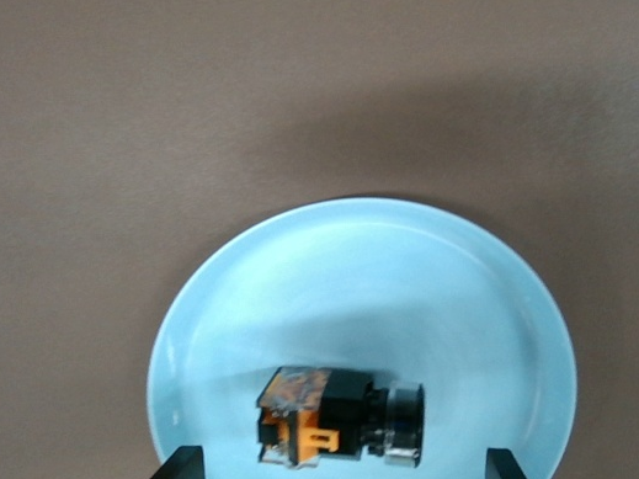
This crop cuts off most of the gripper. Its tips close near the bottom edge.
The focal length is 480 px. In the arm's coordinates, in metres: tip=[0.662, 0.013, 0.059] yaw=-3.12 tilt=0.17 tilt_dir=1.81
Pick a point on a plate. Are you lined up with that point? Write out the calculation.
Plate: at (371, 276)
Going straight down, the gripper lands at: (345, 438)
Error right in the image ≈ 0.012 m
Error up in the image ≈ 0.058 m
Image right, in the arm's axes = (cos(yaw), sin(yaw)) = (cos(-3.12), sin(-3.12)) = (-1.000, -0.022)
Image up, in the arm's axes = (-sin(yaw), cos(yaw)) = (0.022, -1.000)
Move = error right × image right + error up × image up = 0.012 × (-1.000, -0.022) + 0.058 × (0.022, -1.000) = (-0.011, -0.058) m
New position = tip + move = (0.662, 0.013) + (-0.011, -0.058) = (0.651, -0.045) m
Distance to move = √((-0.011)² + (-0.058)²) = 0.059 m
Lined up (within 0.02 m)? 0.059 ≥ 0.02, so no
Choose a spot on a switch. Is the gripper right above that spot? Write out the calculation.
Switch: at (340, 418)
Going straight down, the gripper lands at: (345, 438)
Error right in the image ≈ -0.002 m
Error up in the image ≈ 0.008 m
Image right, in the arm's axes = (cos(yaw), sin(yaw)) = (cos(-3.12), sin(-3.12)) = (-1.000, -0.022)
Image up, in the arm's axes = (-sin(yaw), cos(yaw)) = (0.022, -1.000)
Move = error right × image right + error up × image up = -0.002 × (-1.000, -0.022) + 0.008 × (0.022, -1.000) = (0.002, -0.008) m
New position = tip + move = (0.662, 0.013) + (0.002, -0.008) = (0.664, 0.005) m
Distance to move = √(0.002² + (-0.008)²) = 0.008 m
Lined up (within 0.02 m)? 0.008 < 0.02, so yes
